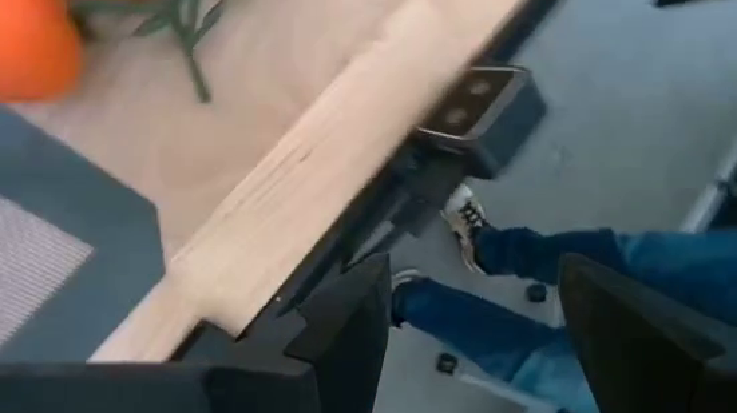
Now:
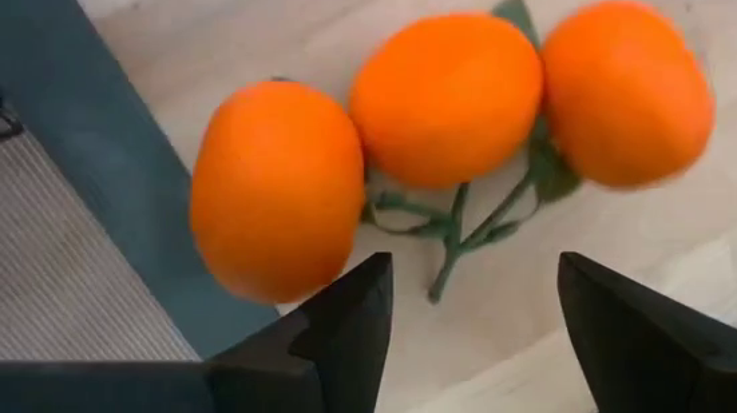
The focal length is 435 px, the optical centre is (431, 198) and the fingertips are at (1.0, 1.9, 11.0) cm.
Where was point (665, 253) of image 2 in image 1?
[375, 15]
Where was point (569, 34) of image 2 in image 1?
out of view
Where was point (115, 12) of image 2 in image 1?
out of view
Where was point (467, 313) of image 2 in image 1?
[238, 99]
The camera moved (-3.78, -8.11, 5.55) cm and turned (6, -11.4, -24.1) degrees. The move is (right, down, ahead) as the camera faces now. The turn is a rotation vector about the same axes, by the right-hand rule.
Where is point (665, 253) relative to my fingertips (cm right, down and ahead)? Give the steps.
Match in image 1: (375, 15)
Lens distortion: small
With the camera's turn undone = (375, 15) rotated by (-6, 11.4, 24.1) degrees = (528, 75)
Parallax in y = 75 − 253 = -178 px
Pixels from centre = 75 − 198 = -123 px
Depth = (focal length × move down − pixels from centre × move ahead) ÷ parallax = (435 × (-8.11) − (-123) × 5.55) ÷ (-178) = (-3527.85 − (-682.65)) ÷ (-178) = -2845.2 ÷ (-178) = 16.0 cm
Right of the camera = (x − centre x) × depth ÷ focal length = (665 − 431) × 16.0 ÷ 435 = 8.6 cm
Down from the camera = (y − centre y) × depth ÷ focal length = (253 − 198) × 16.0 ÷ 435 = 2.0 cm
From the fingertips = (right, down, depth) − fingertips = (8.6, 2.0, 16.0) − (1.0, 1.9, 11.0) = (7.6, 0.1, 5.0) cm
Is that point where the fingertips would close? no
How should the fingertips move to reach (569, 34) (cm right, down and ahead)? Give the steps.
Match in image 1: out of view, so can't triangulate
Depth ≈ 9.0 cm
Right of the camera = (x − centre x) × depth ÷ focal length = (569 − 431) × 9.0 ÷ 435 = 2.9 cm
Down from the camera = (y − centre y) × depth ÷ focal length = (34 − 198) × 9.0 ÷ 435 = -3.4 cm
From the fingertips = (right, down, depth) − fingertips = (2.9, -3.4, 9.0) − (1.0, 1.9, 11.0) = (1.9, -5.3, -2.0) cm
Is that point where the fingertips would close? no
